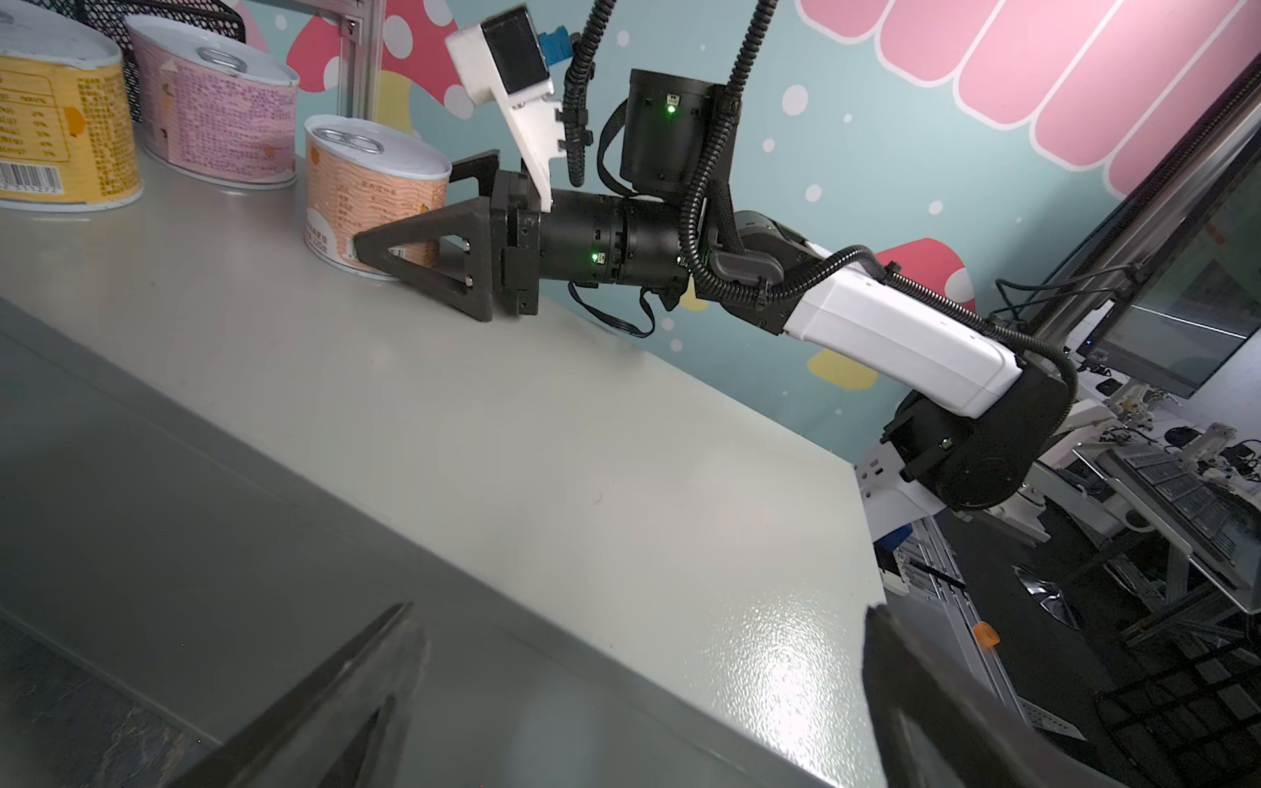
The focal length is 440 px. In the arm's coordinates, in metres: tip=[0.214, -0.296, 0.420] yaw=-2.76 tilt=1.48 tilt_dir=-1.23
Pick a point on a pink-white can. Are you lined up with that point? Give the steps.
Pink-white can: pixel (217, 88)
Going straight down, the gripper lands at: (555, 757)
Gap right in the picture ≈ -0.249 m
Gap up in the picture ≈ 0.242 m
Picture right, in the arm's axes = (cos(yaw), sin(yaw)) = (cos(-2.76), sin(-2.76)) = (-0.928, -0.372)
Picture up, in the arm's axes = (-sin(yaw), cos(yaw)) = (0.372, -0.928)
Move = gap right × picture right + gap up × picture up = -0.249 × (-0.928, -0.372) + 0.242 × (0.372, -0.928) = (0.321, -0.132) m
New position = tip + move = (0.214, -0.296) + (0.321, -0.132) = (0.535, -0.428) m
Distance to move = √(0.321² + (-0.132)²) = 0.347 m
Lined up (within 0.02 m)? 0.347 ≥ 0.02, so no
